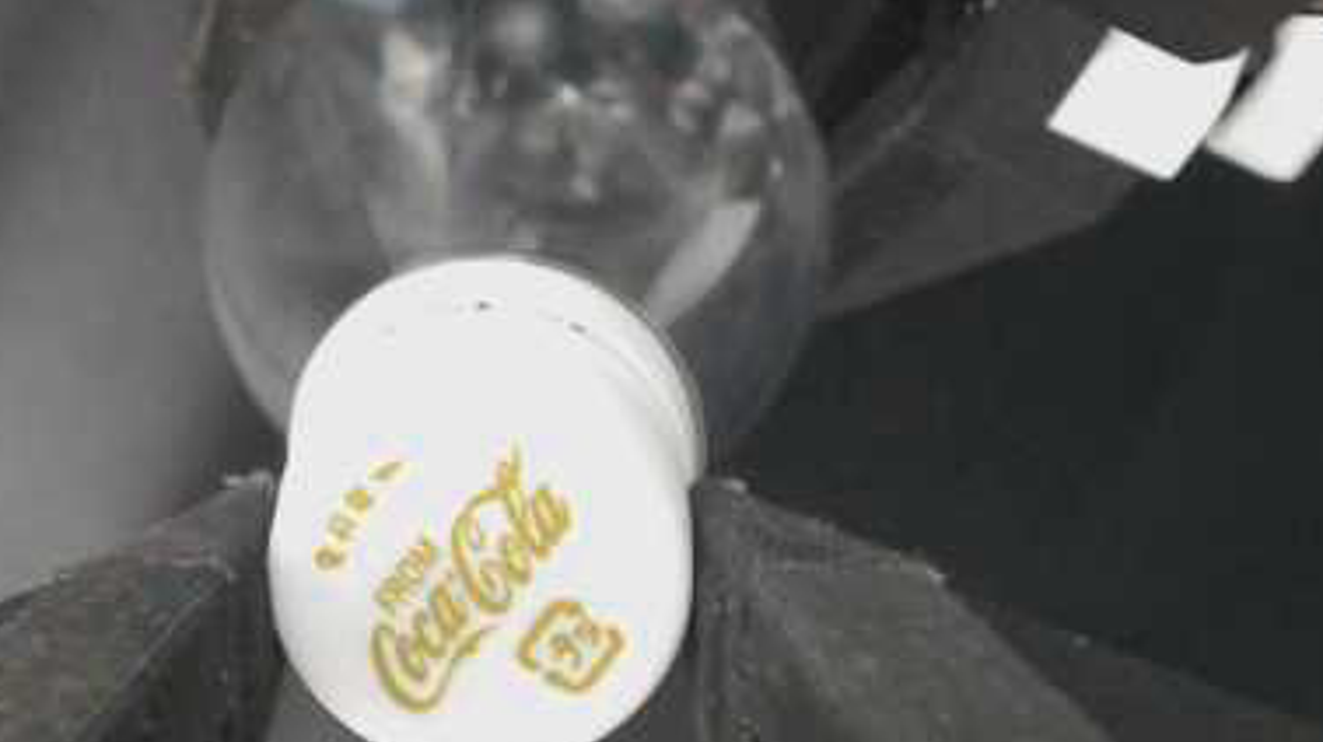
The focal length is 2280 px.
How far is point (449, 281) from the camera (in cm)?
16.7
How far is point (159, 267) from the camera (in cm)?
35.2
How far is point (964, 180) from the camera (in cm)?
24.4
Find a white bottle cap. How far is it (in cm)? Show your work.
Position in the image: (481, 565)
Endpoints: (275, 508), (687, 520)
Size in pixels = sqrt((687 - 275)^2 + (520 - 508)^2) = 412 px
Real size ≈ 2.8 cm
Depth = focal length * real size / size in pixels = 2280 * 2.8 / 412 = 15.5 cm
